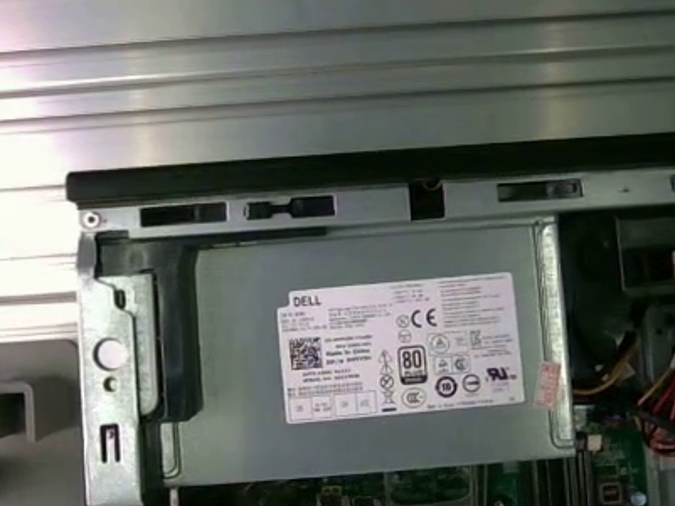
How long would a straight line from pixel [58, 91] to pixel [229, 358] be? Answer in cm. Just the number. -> 24.1
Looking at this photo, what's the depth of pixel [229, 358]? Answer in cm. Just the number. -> 21.3
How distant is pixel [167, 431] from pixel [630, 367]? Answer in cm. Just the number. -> 26.6
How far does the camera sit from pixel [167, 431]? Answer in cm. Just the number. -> 21.0
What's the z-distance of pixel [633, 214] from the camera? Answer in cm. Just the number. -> 22.2
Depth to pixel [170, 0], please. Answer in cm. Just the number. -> 38.3
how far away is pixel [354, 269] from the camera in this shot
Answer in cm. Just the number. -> 21.7
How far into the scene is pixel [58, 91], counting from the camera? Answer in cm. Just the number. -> 37.5
